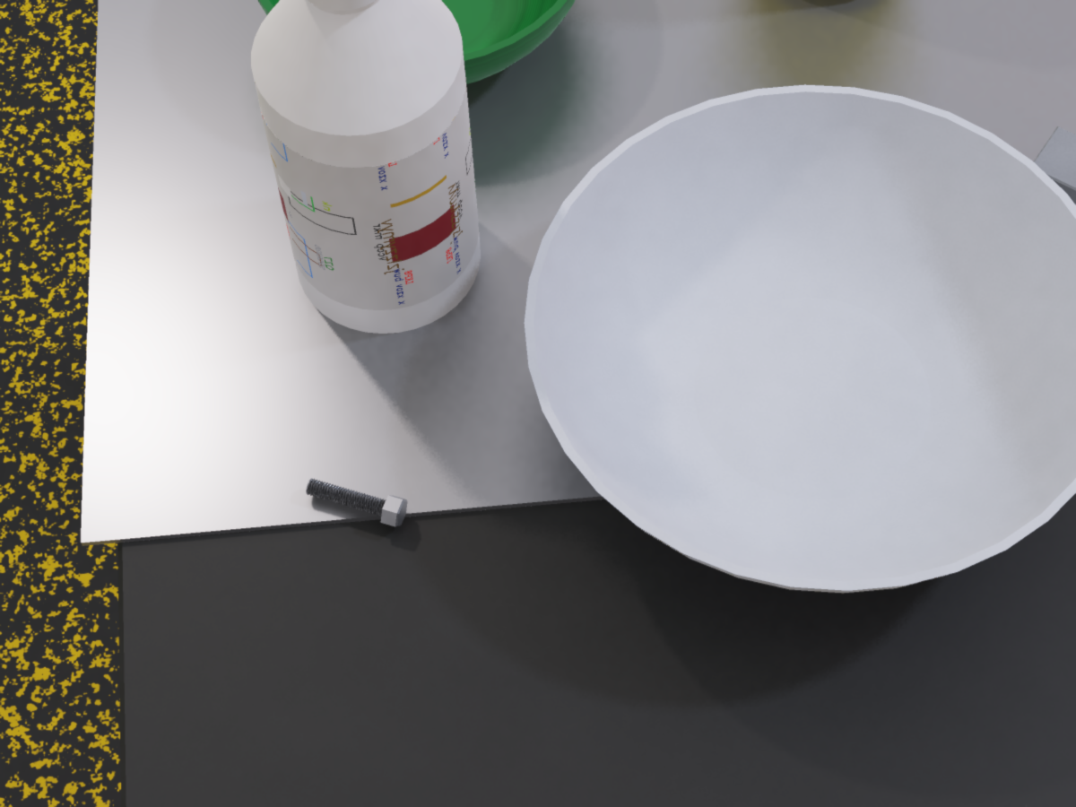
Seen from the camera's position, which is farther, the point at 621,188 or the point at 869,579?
the point at 621,188

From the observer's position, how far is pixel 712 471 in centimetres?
68.9

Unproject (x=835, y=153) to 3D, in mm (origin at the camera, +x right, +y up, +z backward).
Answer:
(105, 88, -723)

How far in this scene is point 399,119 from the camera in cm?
63.2

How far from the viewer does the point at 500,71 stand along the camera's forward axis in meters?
0.76

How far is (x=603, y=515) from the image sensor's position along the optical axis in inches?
27.17

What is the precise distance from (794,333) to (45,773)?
1085mm

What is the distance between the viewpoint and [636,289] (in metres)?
0.71

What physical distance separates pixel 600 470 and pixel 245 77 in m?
0.24

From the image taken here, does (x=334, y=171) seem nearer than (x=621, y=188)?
Yes

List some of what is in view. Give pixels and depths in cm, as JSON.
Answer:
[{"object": "bolt", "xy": [360, 501], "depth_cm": 68.4}]

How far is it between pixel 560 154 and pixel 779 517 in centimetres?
17.2

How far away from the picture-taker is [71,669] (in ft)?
5.52

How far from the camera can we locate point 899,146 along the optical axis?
717 mm

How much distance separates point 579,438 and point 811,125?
0.15 meters

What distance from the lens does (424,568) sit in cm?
68.2

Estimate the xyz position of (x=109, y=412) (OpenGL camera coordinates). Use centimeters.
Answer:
(-14.9, -0.3, -71.3)

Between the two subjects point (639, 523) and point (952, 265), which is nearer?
point (639, 523)
